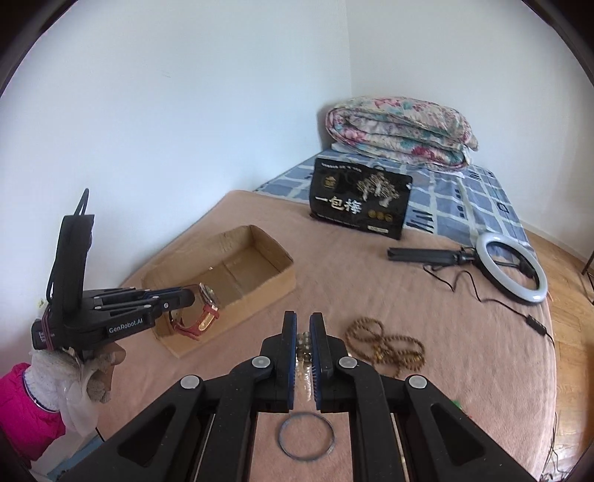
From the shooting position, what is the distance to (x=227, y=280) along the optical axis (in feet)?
1.418

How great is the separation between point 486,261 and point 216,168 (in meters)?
0.769

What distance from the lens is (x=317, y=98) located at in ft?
3.082

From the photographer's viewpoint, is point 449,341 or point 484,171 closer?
point 449,341

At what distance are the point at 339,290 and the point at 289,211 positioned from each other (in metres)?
0.297

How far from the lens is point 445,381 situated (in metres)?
0.248

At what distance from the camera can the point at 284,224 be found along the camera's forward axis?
0.571m

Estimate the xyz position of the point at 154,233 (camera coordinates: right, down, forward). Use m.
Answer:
(-0.380, -0.064, 0.514)

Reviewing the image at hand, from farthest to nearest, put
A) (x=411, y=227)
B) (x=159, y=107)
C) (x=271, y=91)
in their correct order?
1. (x=271, y=91)
2. (x=411, y=227)
3. (x=159, y=107)

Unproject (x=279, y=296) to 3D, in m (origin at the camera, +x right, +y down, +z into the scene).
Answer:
(-0.033, 0.068, 0.394)

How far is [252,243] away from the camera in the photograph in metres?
0.501

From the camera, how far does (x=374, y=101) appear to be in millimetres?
840

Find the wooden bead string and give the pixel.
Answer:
(386, 343)

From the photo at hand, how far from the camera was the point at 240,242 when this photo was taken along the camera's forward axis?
0.483 meters

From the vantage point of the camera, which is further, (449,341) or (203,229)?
(203,229)

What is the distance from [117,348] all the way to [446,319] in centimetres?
46.8

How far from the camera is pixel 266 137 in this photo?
762 millimetres

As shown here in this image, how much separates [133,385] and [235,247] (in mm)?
352
